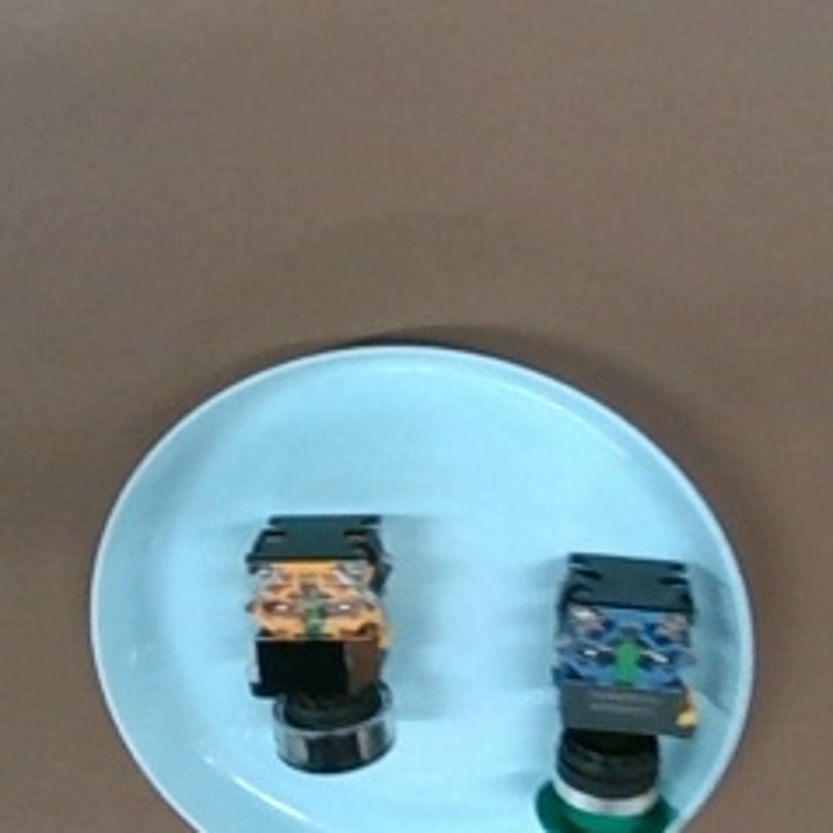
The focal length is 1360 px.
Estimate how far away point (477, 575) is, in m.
0.385
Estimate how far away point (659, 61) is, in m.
0.331
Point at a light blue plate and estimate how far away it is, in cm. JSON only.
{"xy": [491, 467], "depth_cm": 37.2}
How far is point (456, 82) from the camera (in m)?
0.339
